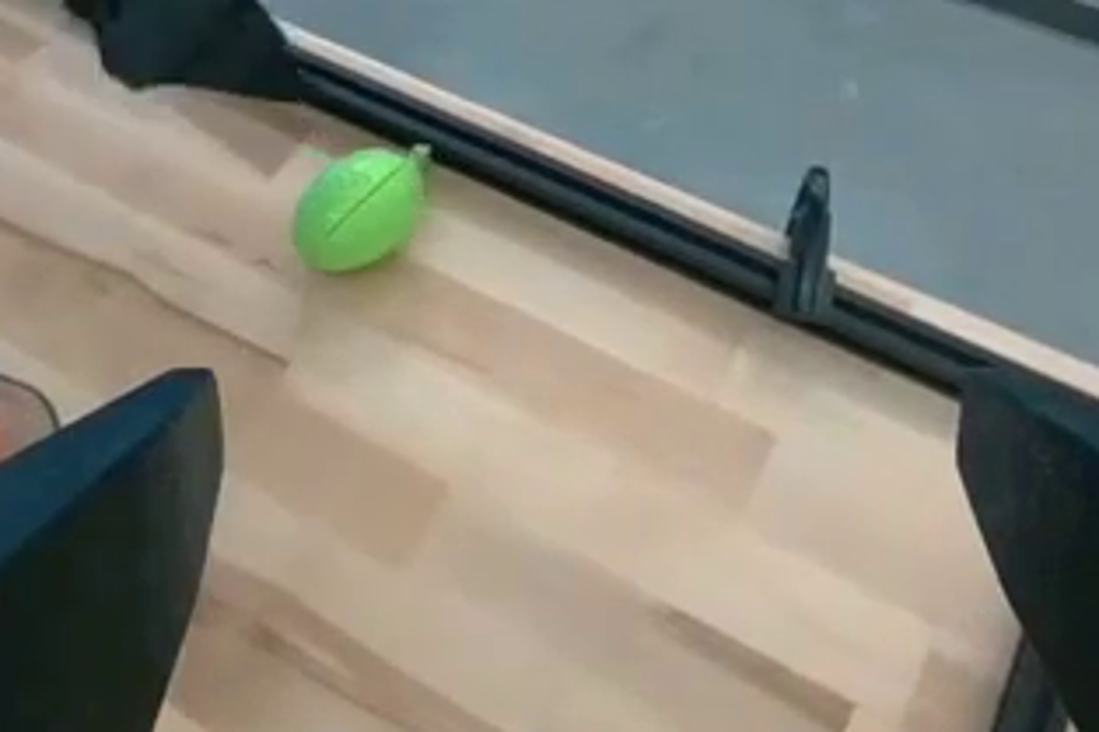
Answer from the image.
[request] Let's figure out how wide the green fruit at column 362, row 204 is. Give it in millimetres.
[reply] 57 mm
